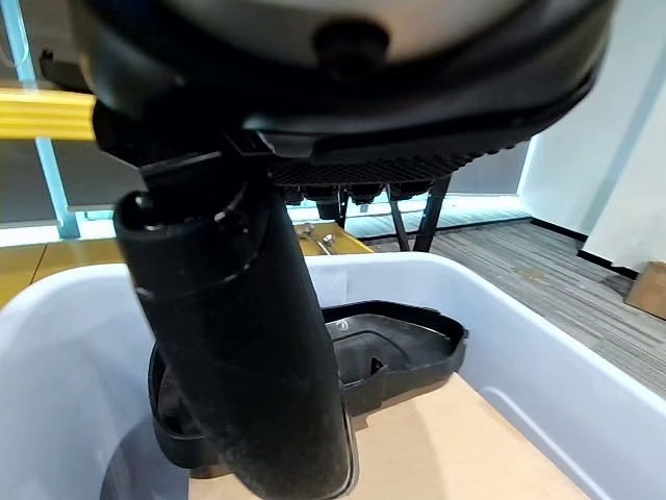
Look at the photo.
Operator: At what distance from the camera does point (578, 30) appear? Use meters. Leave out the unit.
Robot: 0.045
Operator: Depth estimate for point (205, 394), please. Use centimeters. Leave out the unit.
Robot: 7.7
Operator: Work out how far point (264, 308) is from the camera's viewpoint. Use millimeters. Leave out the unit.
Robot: 70
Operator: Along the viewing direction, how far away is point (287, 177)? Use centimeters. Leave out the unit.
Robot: 6.8
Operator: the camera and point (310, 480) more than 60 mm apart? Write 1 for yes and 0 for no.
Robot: 1
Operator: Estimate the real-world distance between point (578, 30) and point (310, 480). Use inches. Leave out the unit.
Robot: 4.8
